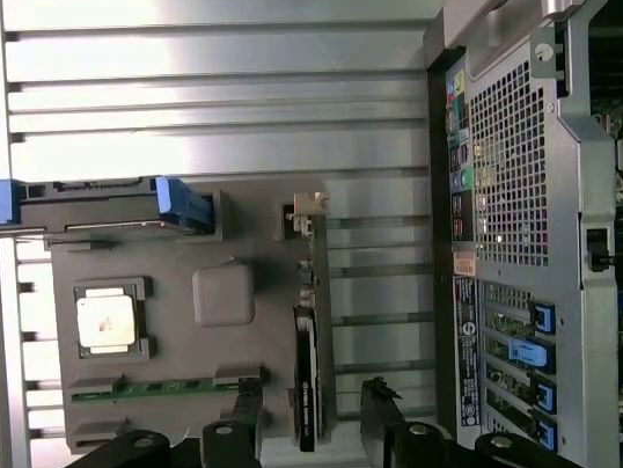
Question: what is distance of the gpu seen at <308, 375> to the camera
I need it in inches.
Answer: Approximately 11.5 in.

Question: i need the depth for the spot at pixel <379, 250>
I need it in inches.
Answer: About 15.0 in from the camera.

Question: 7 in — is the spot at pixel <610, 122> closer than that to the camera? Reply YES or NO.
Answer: NO.

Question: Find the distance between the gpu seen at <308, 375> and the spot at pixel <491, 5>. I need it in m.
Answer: Roughly 0.248 m in a straight line.

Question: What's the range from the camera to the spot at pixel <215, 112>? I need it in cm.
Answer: Approximately 37.3 cm.

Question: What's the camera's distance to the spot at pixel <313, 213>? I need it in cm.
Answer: 24.7 cm, roughly.

